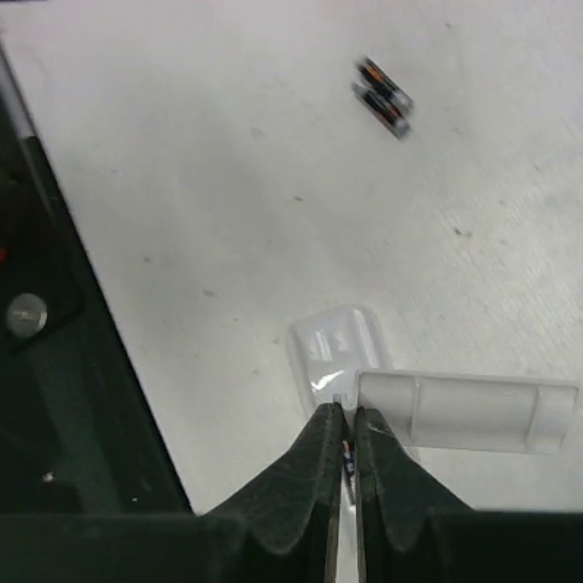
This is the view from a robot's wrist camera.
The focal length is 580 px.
Along its longest axis, the thin white cover measures 52 millimeters.
The thin white cover lies at roughly 140 millimeters from the camera.
